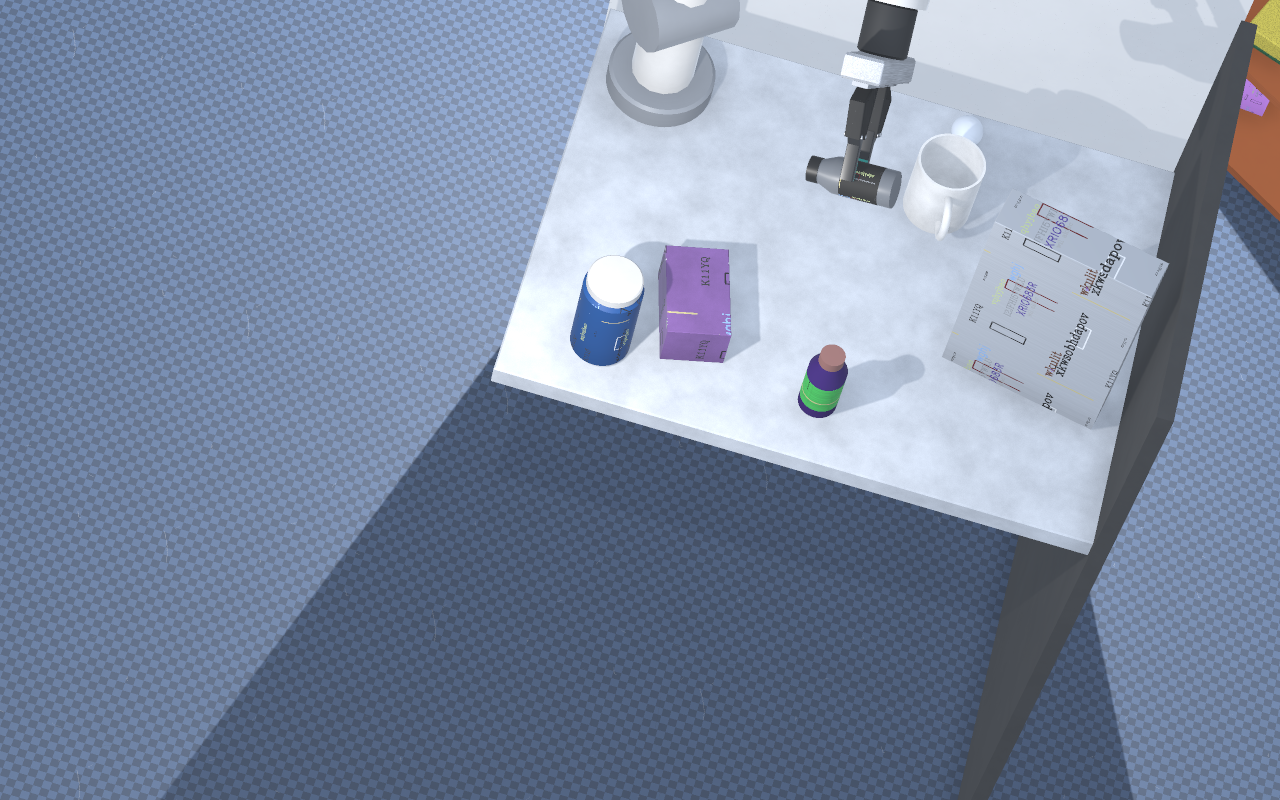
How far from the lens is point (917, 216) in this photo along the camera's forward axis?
5.03 metres

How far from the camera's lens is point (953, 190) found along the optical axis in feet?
16.29

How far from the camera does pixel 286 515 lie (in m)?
5.67

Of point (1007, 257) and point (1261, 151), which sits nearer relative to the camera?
point (1007, 257)

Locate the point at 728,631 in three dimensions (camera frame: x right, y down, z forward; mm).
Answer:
(122, 318, 5677)

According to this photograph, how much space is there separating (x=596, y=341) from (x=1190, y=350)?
1.48 meters

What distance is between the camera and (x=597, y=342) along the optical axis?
15.840ft

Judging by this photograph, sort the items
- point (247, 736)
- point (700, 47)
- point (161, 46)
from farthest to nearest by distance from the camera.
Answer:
1. point (161, 46)
2. point (247, 736)
3. point (700, 47)

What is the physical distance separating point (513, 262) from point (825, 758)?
0.88m

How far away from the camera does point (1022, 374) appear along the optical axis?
16.095 ft

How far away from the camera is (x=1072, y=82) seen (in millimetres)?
5228

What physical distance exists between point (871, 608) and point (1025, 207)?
3.723ft

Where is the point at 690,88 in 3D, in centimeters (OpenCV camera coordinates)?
(6.2, -38.2, 506.3)

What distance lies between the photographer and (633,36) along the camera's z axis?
16.706 ft

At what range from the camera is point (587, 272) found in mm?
4796

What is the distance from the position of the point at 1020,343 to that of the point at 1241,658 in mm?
1081
